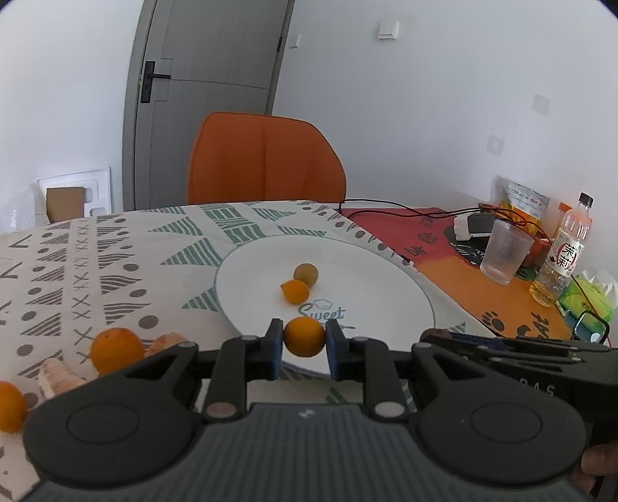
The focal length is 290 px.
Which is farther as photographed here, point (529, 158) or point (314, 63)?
point (314, 63)

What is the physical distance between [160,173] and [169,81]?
1.704 feet

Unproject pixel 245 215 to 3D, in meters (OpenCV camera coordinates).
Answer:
(-0.098, -0.069, 0.456)

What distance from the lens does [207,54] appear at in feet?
3.920

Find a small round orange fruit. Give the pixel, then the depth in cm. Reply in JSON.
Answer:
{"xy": [304, 336], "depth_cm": 13.2}

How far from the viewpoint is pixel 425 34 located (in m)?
0.716

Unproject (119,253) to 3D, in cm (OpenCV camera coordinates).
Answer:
(-22.3, -0.5, 29.1)

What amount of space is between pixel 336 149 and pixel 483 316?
40.97 inches

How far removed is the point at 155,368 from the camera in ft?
0.259

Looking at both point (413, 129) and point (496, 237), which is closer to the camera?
point (496, 237)

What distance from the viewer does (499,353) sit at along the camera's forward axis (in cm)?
12.5

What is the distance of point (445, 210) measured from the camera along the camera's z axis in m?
0.831

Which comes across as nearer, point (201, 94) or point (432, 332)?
point (432, 332)

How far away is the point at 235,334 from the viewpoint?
9.06 inches

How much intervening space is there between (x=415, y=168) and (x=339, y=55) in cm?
67.5

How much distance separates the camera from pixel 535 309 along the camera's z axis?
380 millimetres

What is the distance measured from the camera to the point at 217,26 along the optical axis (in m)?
1.121

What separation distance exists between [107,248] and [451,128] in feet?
3.030
